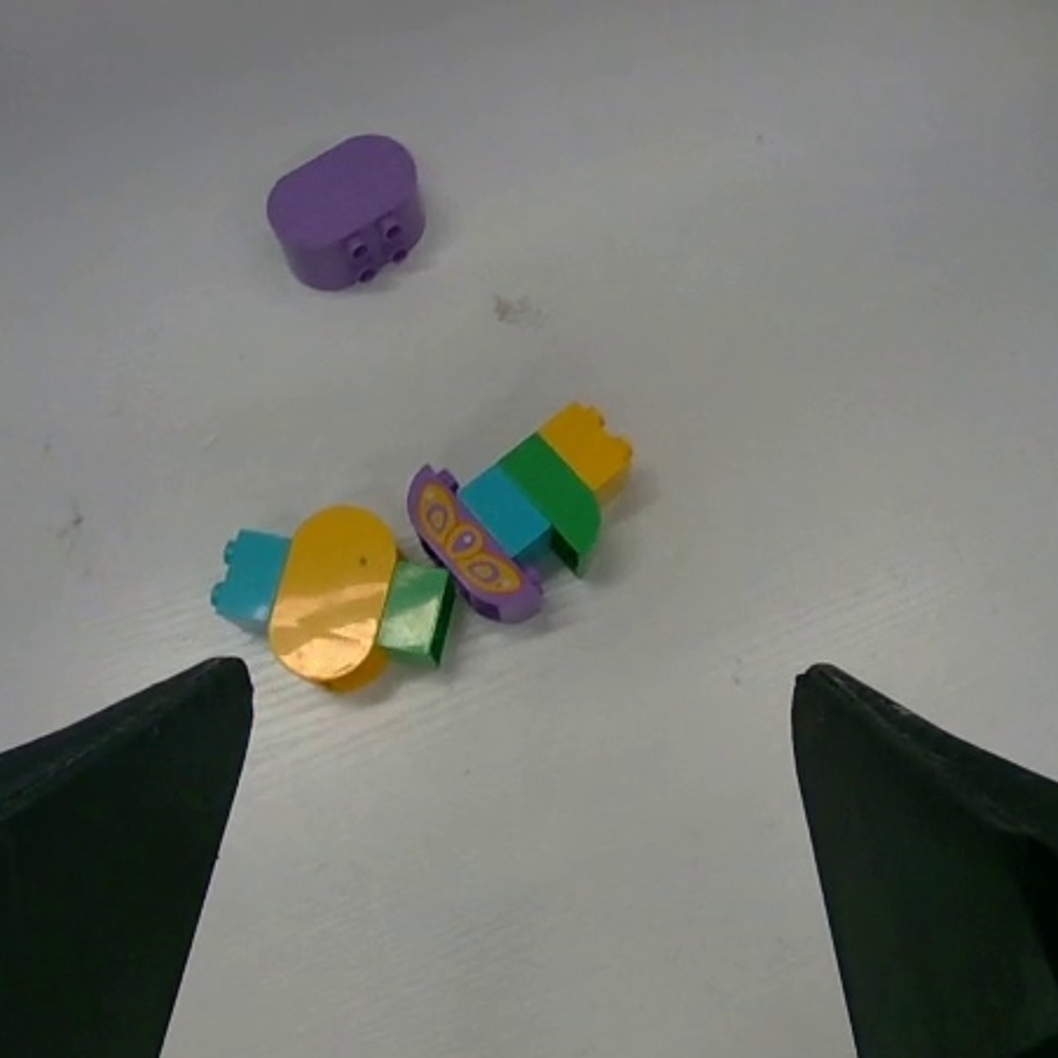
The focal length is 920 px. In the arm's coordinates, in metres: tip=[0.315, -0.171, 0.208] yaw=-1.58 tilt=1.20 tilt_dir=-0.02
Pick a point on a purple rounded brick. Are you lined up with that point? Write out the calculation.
Purple rounded brick: at (347, 216)
Going straight down, the gripper lands at: (515, 788)
Gap right in the picture ≈ -0.070 m
Gap up in the picture ≈ 0.212 m
Picture right, in the arm's axes = (cos(yaw), sin(yaw)) = (cos(-1.58), sin(-1.58)) = (-0.009, -1.000)
Picture up, in the arm's axes = (-sin(yaw), cos(yaw)) = (1.000, -0.009)
Move = gap right · picture right + gap up · picture up = -0.070 · (-0.009, -1.000) + 0.212 · (1.000, -0.009) = (0.213, 0.068) m
New position = tip + move = (0.315, -0.171) + (0.213, 0.068) = (0.528, -0.103) m
Distance to move = √(0.213² + 0.068²) = 0.224 m
Lined up (within 0.02 m)? 0.224 ≥ 0.02, so no
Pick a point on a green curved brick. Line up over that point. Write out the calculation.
Green curved brick: at (534, 462)
Going straight down, the gripper lands at: (515, 788)
Gap right in the picture ≈ 0.005 m
Gap up in the picture ≈ 0.112 m
Picture right, in the arm's axes = (cos(yaw), sin(yaw)) = (cos(-1.58), sin(-1.58)) = (-0.009, -1.000)
Picture up, in the arm's axes = (-sin(yaw), cos(yaw)) = (1.000, -0.009)
Move = gap right · picture right + gap up · picture up = 0.005 · (-0.009, -1.000) + 0.112 · (1.000, -0.009) = (0.112, -0.006) m
New position = tip + move = (0.315, -0.171) + (0.112, -0.006) = (0.427, -0.177) m
Distance to move = √(0.112² + (-0.006)²) = 0.112 m
Lined up before the move (within 0.02 m)? 0.112 ≥ 0.02, so no
